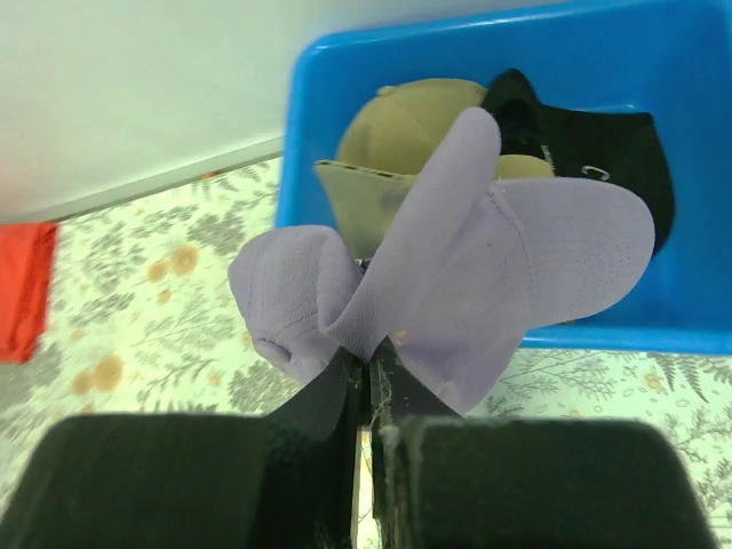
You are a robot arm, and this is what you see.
How far into the scene is the surface at <267, 254>, counting from the camera?
a: 32.5 cm b: 17.2 cm
b
How far into the scene is the surface at <353, 418>, counting from the camera?
a: 8.1 cm b: 84.1 cm c: 38.6 cm d: 17.7 cm
a
How far into the scene is the surface at <604, 36>, counting from the camera?
a: 3.9 cm b: 40.9 cm c: 8.5 cm d: 18.7 cm
b
How far into the scene is the surface at <636, 135>, counting from the camera?
a: 45.0 cm b: 31.5 cm
a
How far into the scene is the surface at <561, 284>, counting from the camera?
a: 17.2 cm b: 147.9 cm c: 35.3 cm d: 72.2 cm
a
How far into the scene is the surface at <703, 169>, counting from the camera?
a: 129.7 cm b: 70.4 cm c: 239.0 cm d: 38.2 cm
d
How far into the scene is the surface at <161, 241>, counting from the camera?
a: 10.4 cm b: 18.6 cm c: 59.6 cm d: 33.3 cm
c
